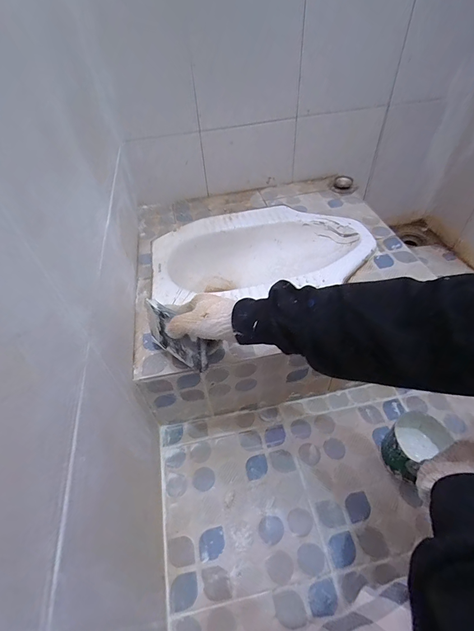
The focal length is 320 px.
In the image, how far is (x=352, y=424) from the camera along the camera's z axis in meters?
0.65

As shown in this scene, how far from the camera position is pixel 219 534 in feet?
1.74

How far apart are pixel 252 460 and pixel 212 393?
5.89 inches

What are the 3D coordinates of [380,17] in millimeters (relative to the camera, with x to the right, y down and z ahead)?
(382, -796, 856)

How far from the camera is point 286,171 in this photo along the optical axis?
911mm

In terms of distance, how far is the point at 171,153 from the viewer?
2.668 ft

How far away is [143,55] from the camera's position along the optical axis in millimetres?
695

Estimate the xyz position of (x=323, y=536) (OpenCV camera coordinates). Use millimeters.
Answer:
(140, 361, 524)

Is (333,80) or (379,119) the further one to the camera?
(333,80)

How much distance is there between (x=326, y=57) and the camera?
3.576 feet

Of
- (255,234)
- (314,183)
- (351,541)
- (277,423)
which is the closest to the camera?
(351,541)

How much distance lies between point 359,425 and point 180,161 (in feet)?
2.50

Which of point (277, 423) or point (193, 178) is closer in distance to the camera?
point (277, 423)

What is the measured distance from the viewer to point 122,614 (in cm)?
32.5

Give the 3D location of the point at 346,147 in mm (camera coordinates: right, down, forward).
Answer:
(328, -502, 960)

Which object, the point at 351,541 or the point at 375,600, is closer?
the point at 375,600

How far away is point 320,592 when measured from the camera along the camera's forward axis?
478 mm

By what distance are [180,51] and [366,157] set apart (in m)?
0.59

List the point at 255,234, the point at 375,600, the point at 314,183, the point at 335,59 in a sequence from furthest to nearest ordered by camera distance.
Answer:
the point at 335,59 → the point at 314,183 → the point at 255,234 → the point at 375,600

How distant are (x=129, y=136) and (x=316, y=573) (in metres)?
0.94

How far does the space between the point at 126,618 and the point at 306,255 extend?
703 millimetres

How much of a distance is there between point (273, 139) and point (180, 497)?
2.818 ft

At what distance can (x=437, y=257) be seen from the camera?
1.00 meters
